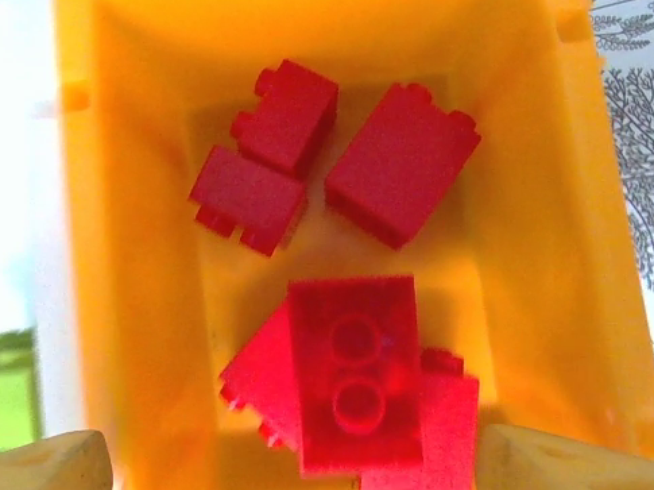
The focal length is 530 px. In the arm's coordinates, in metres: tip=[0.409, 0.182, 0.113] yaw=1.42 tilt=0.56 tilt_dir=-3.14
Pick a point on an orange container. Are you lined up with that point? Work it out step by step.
Orange container: at (473, 12)
Spot straight below the gripper: (307, 412)
Gap right in the picture: about 0.047 m
Gap up in the picture: about 0.104 m
Picture right, in the arm's axes = (cos(yaw), sin(yaw)) = (cos(1.42), sin(1.42)) = (0.150, 0.989)
Picture up, in the arm's axes = (-sin(yaw), cos(yaw)) = (-0.989, 0.150)
Move = gap right * picture right + gap up * picture up = 0.047 * (0.150, 0.989) + 0.104 * (-0.989, 0.150) = (-0.096, 0.062) m
Goal = tip + move = (0.409, 0.182) + (-0.096, 0.062) = (0.313, 0.244) m
Distance to move = sqrt((-0.096)^2 + 0.062^2) = 0.114 m
Lined up (within 0.02 m)? 0.114 >= 0.02, so no
